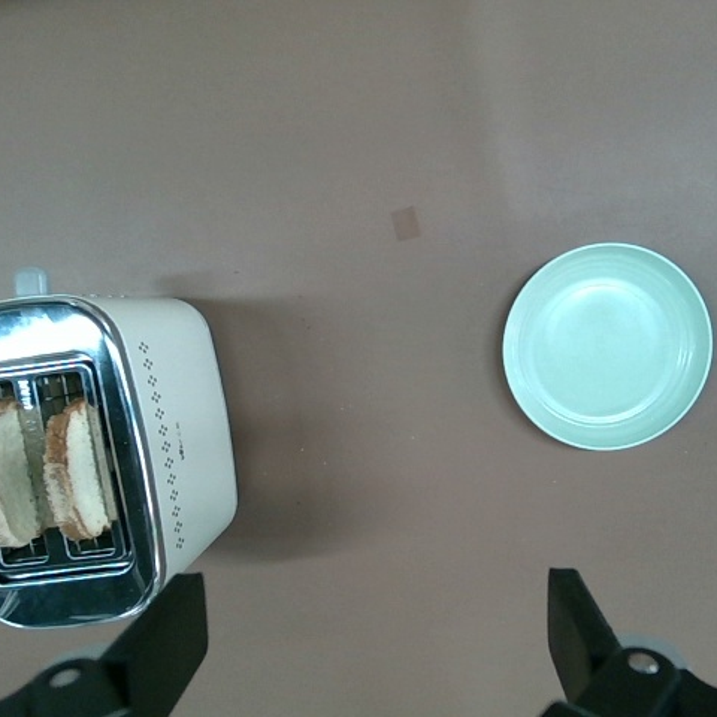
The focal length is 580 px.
Tell me which way, left or right, the TCP should go for the toaster at pixel [138, 357].
(A) left (B) right
Answer: (A) left
what sideways move puts the gripper in line with the bread slice at pixel [2, 501]?
(A) left by 27 cm (B) right by 27 cm
Answer: (A) left by 27 cm
What advance is still needed to bring the fingertips level with the toaster at pixel [138, 357]?
(A) 129 cm (B) 59 cm (C) 27 cm (D) 280 cm
Answer: (C) 27 cm
From the camera's perspective on the wrist, up or down to point at the toaster at pixel [138, 357]?
(A) up (B) down
Answer: (A) up
Along the tool's pointing axis, how far past the tip is the bread slice at pixel [2, 501]?
(A) 12 cm (B) 22 cm (C) 4 cm (D) 7 cm
Answer: (B) 22 cm
